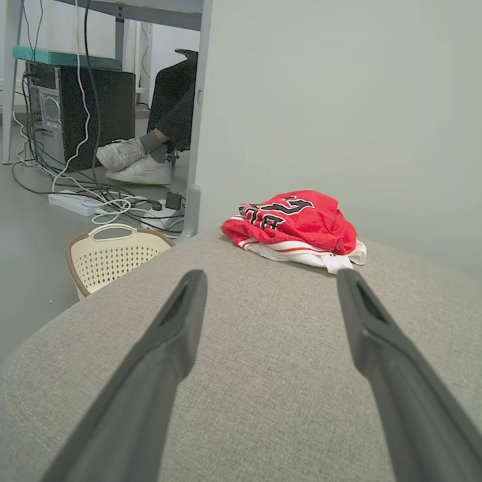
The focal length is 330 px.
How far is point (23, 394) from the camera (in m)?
0.225
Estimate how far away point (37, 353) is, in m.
0.252
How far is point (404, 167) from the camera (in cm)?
75.8
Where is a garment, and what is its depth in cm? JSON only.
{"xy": [293, 228], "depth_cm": 41.6}
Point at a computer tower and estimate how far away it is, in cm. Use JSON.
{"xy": [57, 114], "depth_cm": 131.4}
